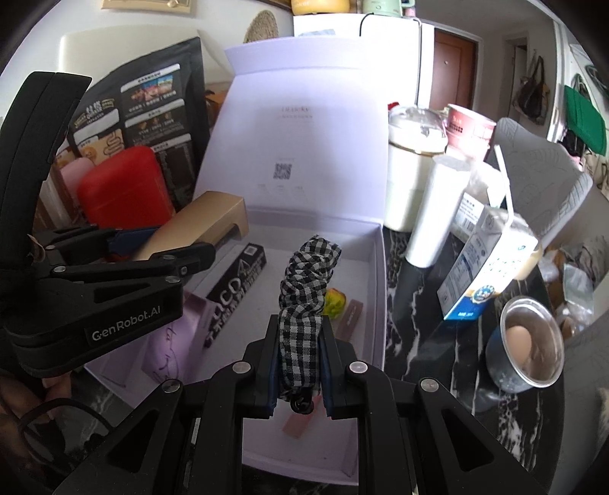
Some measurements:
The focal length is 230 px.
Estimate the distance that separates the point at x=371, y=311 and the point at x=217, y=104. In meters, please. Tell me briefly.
The Euclidean distance from the point at x=371, y=311 to the point at x=217, y=104 measures 0.469 m.
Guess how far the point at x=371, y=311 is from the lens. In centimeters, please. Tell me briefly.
The camera sees the point at x=371, y=311 at a depth of 19.2 cm.
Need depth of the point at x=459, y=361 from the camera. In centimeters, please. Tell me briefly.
The point at x=459, y=361 lies at roughly 17.3 cm from the camera.
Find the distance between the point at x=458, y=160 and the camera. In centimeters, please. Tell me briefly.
The camera is separated from the point at x=458, y=160 by 18.9 cm.
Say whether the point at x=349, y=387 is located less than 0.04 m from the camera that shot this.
No
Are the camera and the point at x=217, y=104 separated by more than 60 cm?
No
